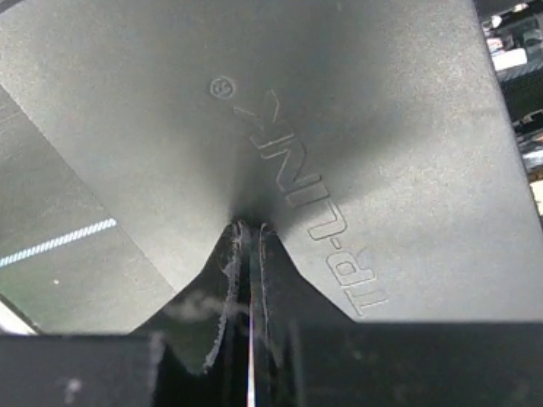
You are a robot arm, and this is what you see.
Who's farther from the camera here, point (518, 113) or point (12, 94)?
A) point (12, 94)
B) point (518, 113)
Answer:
B
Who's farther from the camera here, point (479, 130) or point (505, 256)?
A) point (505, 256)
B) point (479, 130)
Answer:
A
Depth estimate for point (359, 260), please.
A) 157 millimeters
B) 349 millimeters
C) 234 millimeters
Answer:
A
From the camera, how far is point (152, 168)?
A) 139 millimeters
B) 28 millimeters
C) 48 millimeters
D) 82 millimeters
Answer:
A
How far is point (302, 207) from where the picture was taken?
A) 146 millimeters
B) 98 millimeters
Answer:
A
